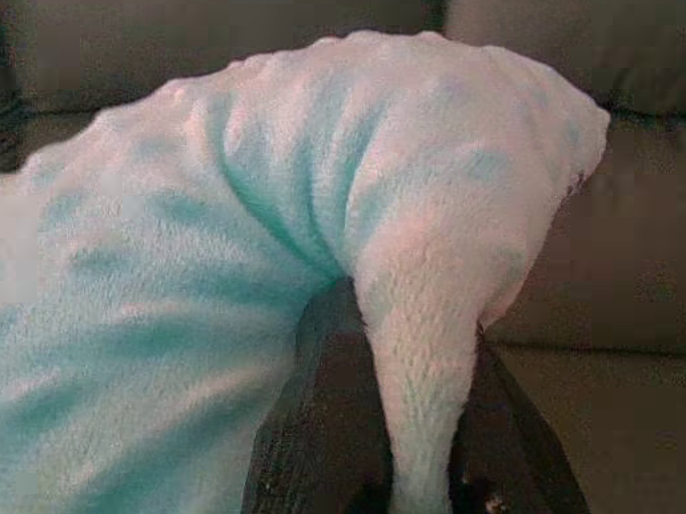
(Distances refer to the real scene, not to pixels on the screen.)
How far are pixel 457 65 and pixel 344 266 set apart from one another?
51mm

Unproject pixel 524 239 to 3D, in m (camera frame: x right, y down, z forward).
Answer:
(0.028, -0.003, 0.083)

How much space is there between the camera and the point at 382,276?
0.247 feet

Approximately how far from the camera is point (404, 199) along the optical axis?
84 millimetres

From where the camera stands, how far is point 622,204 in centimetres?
56.7

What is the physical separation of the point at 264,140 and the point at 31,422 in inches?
2.59

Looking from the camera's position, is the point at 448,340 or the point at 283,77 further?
the point at 283,77

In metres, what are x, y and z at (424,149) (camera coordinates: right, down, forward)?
(0.013, -0.018, 0.090)

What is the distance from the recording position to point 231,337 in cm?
9.6

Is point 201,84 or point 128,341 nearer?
point 128,341

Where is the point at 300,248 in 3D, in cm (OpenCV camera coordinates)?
(-0.8, -0.2, 10.6)

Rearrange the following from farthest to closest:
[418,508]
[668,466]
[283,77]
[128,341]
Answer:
[668,466]
[283,77]
[128,341]
[418,508]

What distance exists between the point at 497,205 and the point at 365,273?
0.023m

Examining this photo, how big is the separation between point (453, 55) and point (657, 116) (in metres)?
0.568

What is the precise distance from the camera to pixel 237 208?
0.348 ft

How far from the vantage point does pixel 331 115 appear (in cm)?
10.6

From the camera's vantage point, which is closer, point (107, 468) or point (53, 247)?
point (107, 468)

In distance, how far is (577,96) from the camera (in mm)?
154

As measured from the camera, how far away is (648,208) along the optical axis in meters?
0.565

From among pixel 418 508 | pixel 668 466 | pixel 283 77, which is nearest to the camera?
pixel 418 508

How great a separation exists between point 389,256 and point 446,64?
0.188 ft

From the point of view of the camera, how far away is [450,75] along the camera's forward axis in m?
0.110

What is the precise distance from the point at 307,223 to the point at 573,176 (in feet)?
0.215
